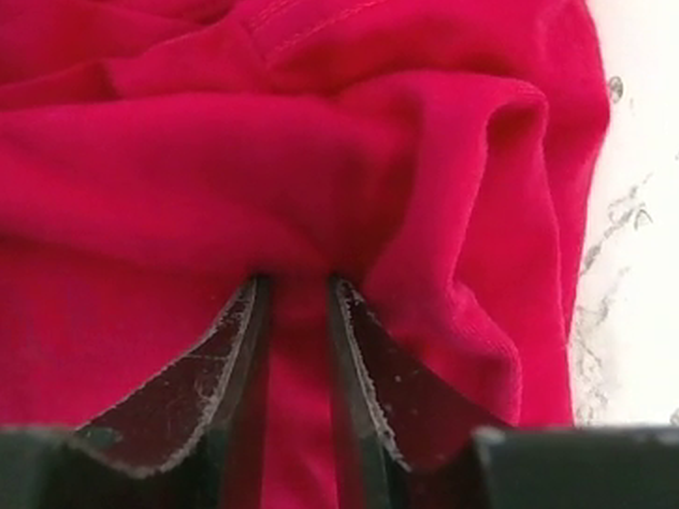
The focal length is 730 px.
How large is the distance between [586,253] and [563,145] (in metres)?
0.034

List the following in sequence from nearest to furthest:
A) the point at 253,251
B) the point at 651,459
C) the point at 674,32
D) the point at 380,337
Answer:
the point at 651,459
the point at 380,337
the point at 253,251
the point at 674,32

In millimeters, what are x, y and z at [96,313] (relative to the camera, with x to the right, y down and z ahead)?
(-45, 11, 135)

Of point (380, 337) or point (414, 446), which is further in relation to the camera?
point (380, 337)

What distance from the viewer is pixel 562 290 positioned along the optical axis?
0.151 meters

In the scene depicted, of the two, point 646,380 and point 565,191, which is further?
point 646,380

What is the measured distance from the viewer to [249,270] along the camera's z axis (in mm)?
136

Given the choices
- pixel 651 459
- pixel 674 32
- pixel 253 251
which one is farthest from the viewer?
pixel 674 32

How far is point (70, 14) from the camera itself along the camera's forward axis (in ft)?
0.433

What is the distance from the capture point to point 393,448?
70 millimetres

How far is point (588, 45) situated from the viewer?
13.9 cm

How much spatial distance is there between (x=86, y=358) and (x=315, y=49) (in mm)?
71

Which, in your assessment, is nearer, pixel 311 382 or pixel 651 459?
pixel 651 459

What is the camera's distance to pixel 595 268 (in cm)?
16.7

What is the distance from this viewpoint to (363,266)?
5.31 inches

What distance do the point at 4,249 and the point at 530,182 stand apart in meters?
0.096

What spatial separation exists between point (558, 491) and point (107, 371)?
0.117 meters

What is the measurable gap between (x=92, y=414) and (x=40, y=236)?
36mm

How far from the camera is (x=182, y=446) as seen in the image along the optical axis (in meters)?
0.071

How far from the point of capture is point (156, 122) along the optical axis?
0.125 metres

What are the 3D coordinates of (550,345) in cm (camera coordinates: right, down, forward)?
(4.1, 1.7, 14.4)

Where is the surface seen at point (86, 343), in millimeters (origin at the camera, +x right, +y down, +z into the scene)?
(-47, 16, 135)

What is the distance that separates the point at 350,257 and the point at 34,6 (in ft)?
0.245
